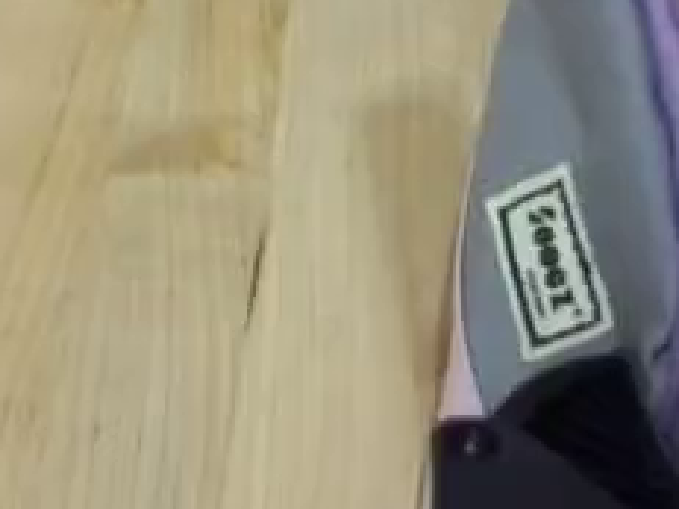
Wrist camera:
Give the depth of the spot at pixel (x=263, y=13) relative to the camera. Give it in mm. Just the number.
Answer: 342
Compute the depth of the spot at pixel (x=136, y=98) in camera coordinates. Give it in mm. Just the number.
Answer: 325
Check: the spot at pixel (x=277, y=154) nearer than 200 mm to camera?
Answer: No.
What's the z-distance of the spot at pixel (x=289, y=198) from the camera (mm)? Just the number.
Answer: 303
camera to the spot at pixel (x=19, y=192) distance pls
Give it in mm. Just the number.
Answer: 309
